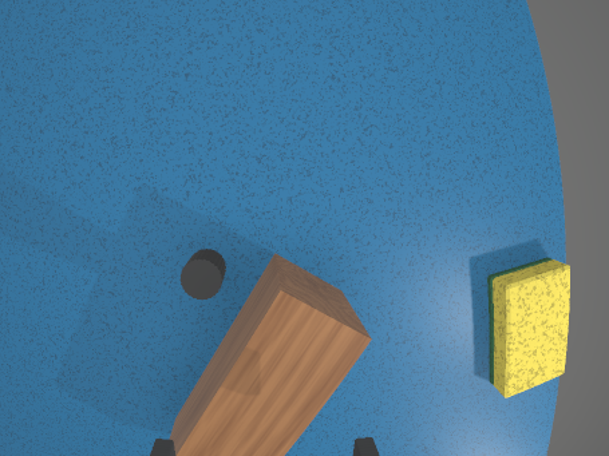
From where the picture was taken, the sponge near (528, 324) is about 230 millimeters away.
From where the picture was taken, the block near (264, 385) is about 170 millimeters away.
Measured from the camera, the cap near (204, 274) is 203 millimeters away.
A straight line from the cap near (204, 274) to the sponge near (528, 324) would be 203 millimeters long.
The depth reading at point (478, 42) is 224 millimeters.
